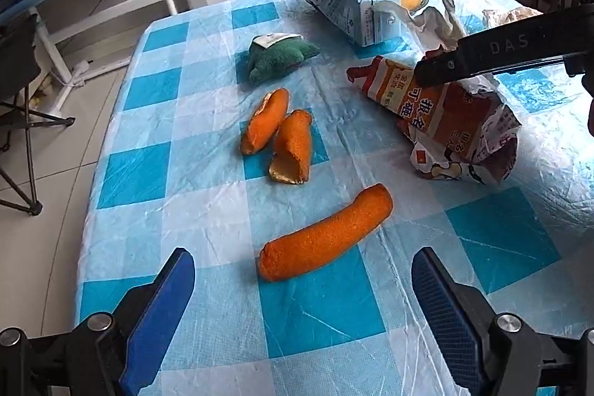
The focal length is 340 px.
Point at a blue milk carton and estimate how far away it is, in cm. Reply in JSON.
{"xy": [354, 7], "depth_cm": 27.2}
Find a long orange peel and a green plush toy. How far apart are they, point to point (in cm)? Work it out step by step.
Long orange peel: at (326, 233), depth ~ 16.2 cm
Green plush toy: at (276, 57), depth ~ 26.8 cm
Gap across the image ~ 12.3 cm
Depth gap = 26.8 - 16.2 = 10.6 cm
Total distance = sqrt(gap across the image**2 + depth gap**2) = sqrt(12.3**2 + 10.6**2) = 16.2 cm
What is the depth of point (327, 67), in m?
0.29
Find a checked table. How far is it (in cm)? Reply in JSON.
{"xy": [326, 358], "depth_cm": 13.5}
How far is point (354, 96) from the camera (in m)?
0.26
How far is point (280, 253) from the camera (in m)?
0.16
